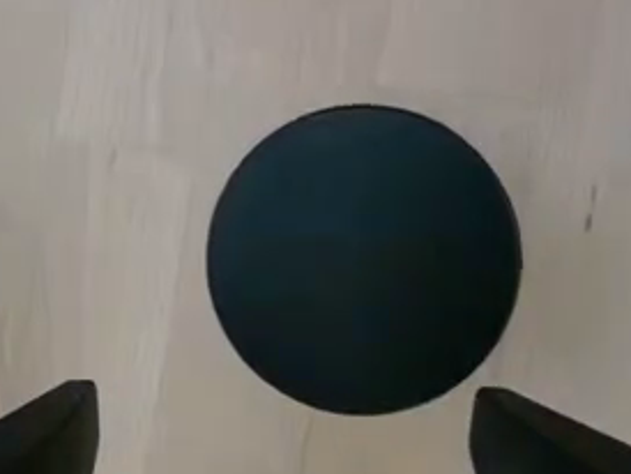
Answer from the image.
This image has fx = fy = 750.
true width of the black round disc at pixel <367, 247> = 5 cm.
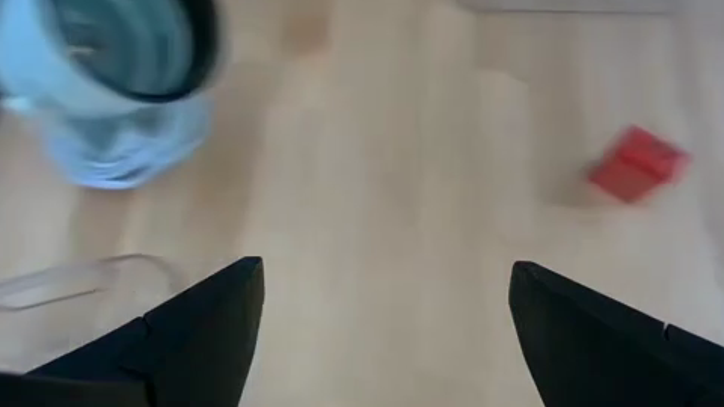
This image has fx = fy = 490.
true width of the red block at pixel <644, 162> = 4 cm.
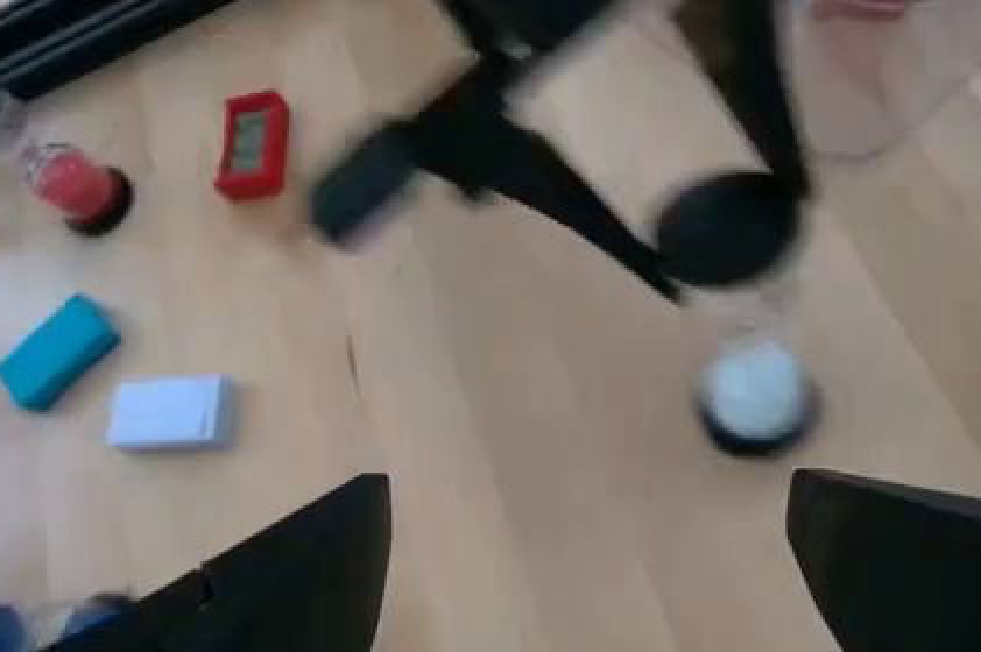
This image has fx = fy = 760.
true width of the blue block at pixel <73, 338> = 4 cm.
